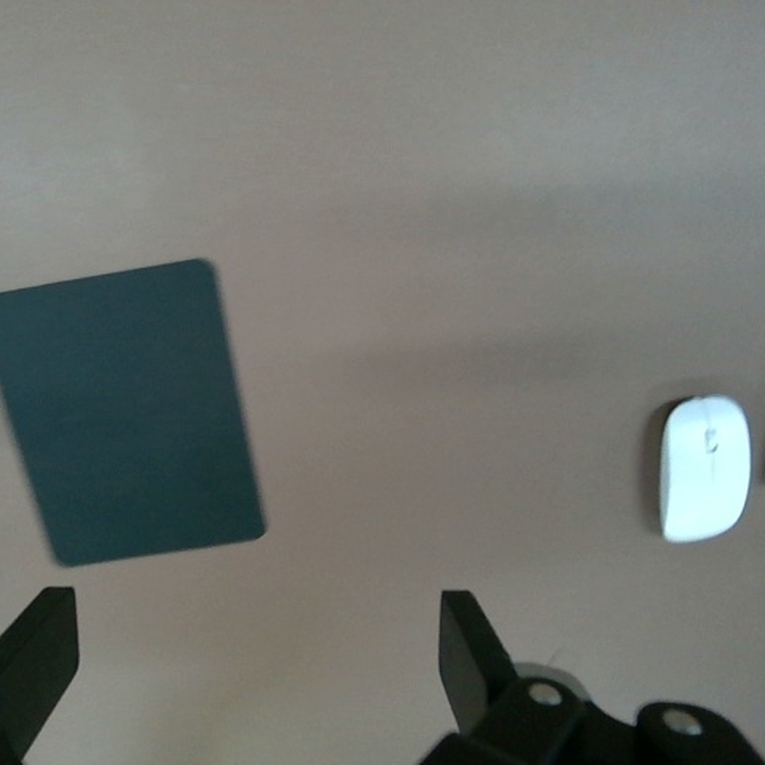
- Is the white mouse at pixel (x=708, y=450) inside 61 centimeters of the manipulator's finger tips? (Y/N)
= Y
